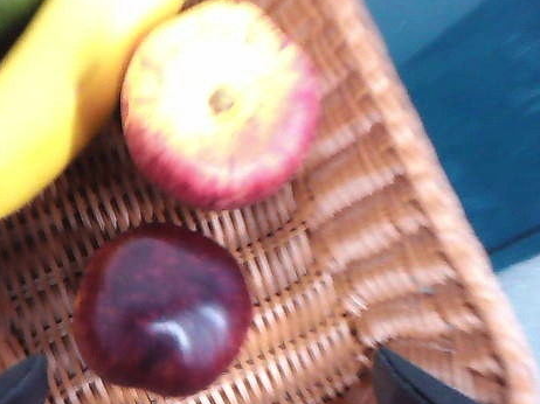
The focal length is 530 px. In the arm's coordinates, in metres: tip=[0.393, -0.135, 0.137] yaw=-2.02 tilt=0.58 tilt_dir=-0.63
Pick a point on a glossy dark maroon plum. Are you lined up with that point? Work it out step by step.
Glossy dark maroon plum: pixel (163, 308)
Spot straight below the gripper: (200, 363)
Offset right in the image ≈ -0.012 m
Offset up in the image ≈ 0.016 m
Image right, in the arm's axes = (cos(yaw), sin(yaw)) = (cos(-2.02), sin(-2.02)) = (-0.434, -0.901)
Image up, in the arm's axes = (-sin(yaw), cos(yaw)) = (0.901, -0.434)
Move = offset right * image right + offset up * image up = -0.012 * (-0.434, -0.901) + 0.016 * (0.901, -0.434) = (0.020, 0.004) m
Target = tip + move = (0.393, -0.135) + (0.020, 0.004) = (0.413, -0.131) m
Length of the move = sqrt(0.020^2 + 0.004^2) = 0.02040 m
Lined up (within 0.02 m)? 0.02040 >= 0.02, so no
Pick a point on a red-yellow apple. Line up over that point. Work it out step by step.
Red-yellow apple: pixel (217, 101)
Spot straight below the gripper: (200, 363)
Offset right in the image ≈ 0.005 m
Offset up in the image ≈ 0.082 m
Image right, in the arm's axes = (cos(yaw), sin(yaw)) = (cos(-2.02), sin(-2.02)) = (-0.434, -0.901)
Image up, in the arm's axes = (-sin(yaw), cos(yaw)) = (0.901, -0.434)
Move = offset right * image right + offset up * image up = 0.005 * (-0.434, -0.901) + 0.082 * (0.901, -0.434) = (0.072, -0.040) m
Target = tip + move = (0.393, -0.135) + (0.072, -0.040) = (0.465, -0.175) m
Length of the move = sqrt(0.072^2 + (-0.040)^2) = 0.082 m
Already lined up (within 0.02 m)? 0.082 >= 0.02, so no
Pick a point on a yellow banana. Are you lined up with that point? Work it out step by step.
Yellow banana: pixel (33, 92)
Spot straight below the gripper: (200, 363)
Offset right in the image ≈ -0.057 m
Offset up in the image ≈ 0.090 m
Image right, in the arm's axes = (cos(yaw), sin(yaw)) = (cos(-2.02), sin(-2.02)) = (-0.434, -0.901)
Image up, in the arm's axes = (-sin(yaw), cos(yaw)) = (0.901, -0.434)
Move = offset right * image right + offset up * image up = -0.057 * (-0.434, -0.901) + 0.090 * (0.901, -0.434) = (0.106, 0.012) m
Target = tip + move = (0.393, -0.135) + (0.106, 0.012) = (0.499, -0.123) m
Length of the move = sqrt(0.106^2 + 0.012^2) = 0.107 m
Lined up (within 0.02 m)? 0.107 >= 0.02, so no
